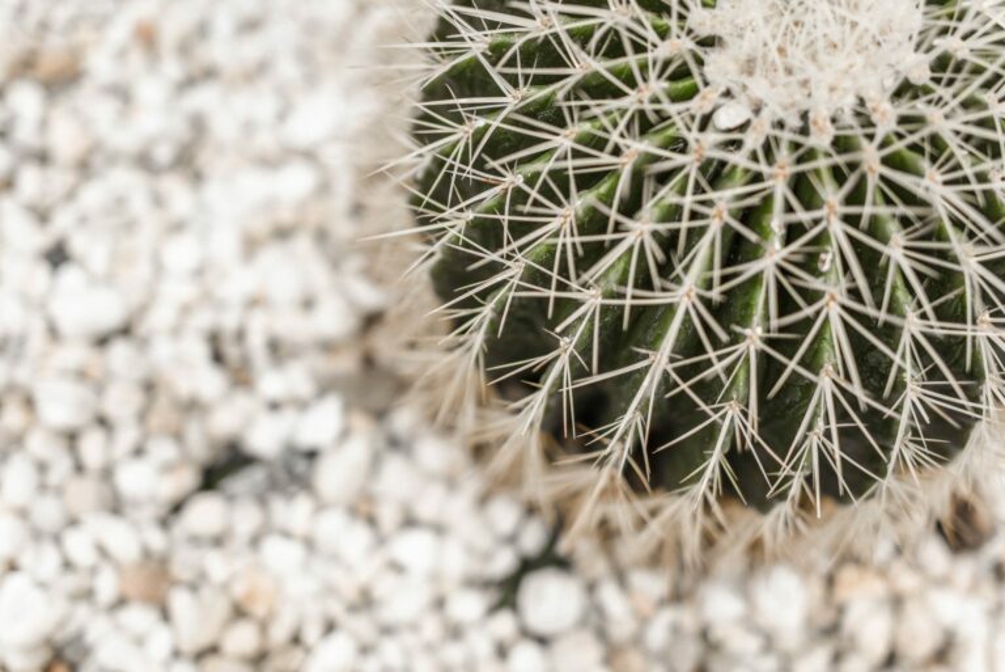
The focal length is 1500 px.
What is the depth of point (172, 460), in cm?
32.2
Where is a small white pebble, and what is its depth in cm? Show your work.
Position in the image: (550, 601)
Endpoints: (520, 618), (582, 584)
Size in the image = √((582 − 520)² + (618 − 584)²) = 71 px
Real size ≈ 1.5 cm
Distance = focal length × real size ÷ size in the image = 1500 × 1.5 ÷ 71 = 31.7 cm
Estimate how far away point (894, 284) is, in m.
0.249
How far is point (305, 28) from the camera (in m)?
0.370
